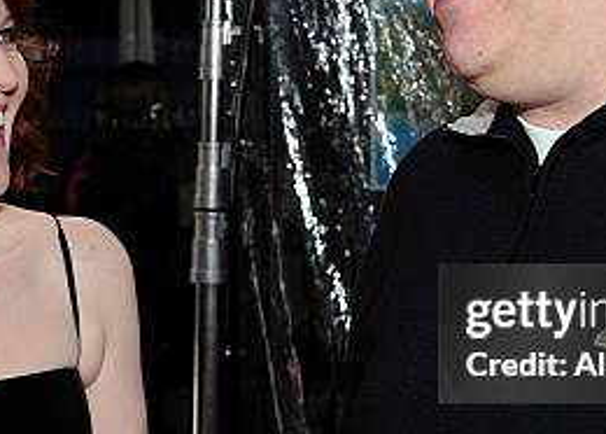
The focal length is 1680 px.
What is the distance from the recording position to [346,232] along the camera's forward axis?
314 centimetres

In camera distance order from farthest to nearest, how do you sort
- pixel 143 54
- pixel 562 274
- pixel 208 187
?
pixel 143 54 > pixel 208 187 > pixel 562 274

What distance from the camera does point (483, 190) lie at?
170cm

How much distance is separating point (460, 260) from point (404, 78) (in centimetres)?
144

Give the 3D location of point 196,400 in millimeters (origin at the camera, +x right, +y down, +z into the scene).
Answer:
(-178, 307, 2828)

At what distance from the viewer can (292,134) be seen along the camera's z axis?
318cm

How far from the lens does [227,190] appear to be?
2844 mm

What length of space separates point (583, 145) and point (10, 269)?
848 millimetres

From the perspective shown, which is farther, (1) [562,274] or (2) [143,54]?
(2) [143,54]

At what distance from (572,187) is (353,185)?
158cm

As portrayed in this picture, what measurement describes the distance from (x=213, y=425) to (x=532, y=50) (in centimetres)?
135

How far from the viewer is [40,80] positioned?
2.26 m

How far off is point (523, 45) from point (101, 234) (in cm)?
81

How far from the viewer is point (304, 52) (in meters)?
3.16

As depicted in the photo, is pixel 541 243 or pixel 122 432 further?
pixel 122 432

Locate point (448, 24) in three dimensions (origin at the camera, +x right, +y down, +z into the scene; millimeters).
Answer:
(144, -191, 1657)

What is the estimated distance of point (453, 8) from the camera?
1.65 meters

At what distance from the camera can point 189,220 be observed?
4.62 meters

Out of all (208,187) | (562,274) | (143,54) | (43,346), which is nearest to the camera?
(562,274)

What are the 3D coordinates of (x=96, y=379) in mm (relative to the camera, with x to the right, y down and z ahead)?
(-264, 207, 2155)

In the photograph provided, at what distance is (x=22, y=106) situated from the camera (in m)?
2.21

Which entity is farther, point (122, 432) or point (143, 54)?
point (143, 54)

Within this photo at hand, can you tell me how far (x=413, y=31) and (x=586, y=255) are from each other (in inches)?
62.0
